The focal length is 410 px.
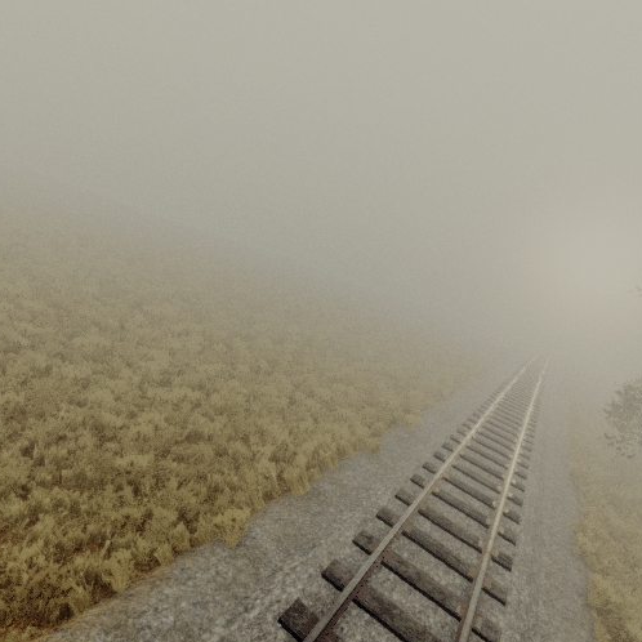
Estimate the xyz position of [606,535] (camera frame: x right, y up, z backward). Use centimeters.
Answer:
(807, -601, -1179)

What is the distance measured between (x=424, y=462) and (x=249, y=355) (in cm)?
733

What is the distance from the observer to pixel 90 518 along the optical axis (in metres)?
6.93

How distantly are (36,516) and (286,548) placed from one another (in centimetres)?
378

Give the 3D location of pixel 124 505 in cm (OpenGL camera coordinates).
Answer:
(-321, -302, -721)

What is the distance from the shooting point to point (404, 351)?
1104 inches

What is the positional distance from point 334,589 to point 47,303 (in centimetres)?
1160

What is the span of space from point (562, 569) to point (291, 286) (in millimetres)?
33292

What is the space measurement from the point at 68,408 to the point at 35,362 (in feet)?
6.21

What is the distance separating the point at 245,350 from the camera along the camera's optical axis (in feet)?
51.4

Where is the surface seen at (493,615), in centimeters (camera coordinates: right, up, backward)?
(277, -467, -686)

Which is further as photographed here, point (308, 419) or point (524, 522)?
point (308, 419)

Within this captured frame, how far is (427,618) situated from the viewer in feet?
20.8

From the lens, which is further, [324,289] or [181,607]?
[324,289]

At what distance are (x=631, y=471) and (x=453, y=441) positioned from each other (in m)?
11.0

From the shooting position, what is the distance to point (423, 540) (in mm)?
7996

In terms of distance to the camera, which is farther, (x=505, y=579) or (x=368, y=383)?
(x=368, y=383)

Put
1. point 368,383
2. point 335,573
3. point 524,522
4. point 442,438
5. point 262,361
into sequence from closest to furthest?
1. point 335,573
2. point 524,522
3. point 442,438
4. point 262,361
5. point 368,383

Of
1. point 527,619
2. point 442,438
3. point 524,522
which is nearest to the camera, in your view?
point 527,619

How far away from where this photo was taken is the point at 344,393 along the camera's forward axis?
14599 millimetres
